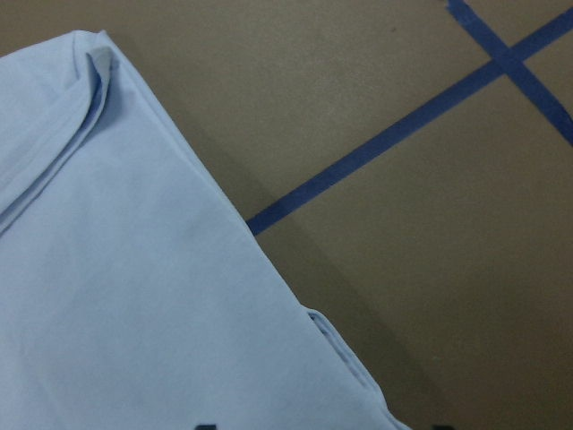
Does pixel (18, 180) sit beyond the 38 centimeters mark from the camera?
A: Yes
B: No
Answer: B
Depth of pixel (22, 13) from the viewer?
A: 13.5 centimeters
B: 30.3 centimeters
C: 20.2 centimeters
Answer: B
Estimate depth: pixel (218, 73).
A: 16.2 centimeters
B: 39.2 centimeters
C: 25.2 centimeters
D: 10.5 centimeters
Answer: C
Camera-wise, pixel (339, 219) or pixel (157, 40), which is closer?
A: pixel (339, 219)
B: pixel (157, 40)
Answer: A
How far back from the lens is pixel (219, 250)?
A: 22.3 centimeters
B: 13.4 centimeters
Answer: A
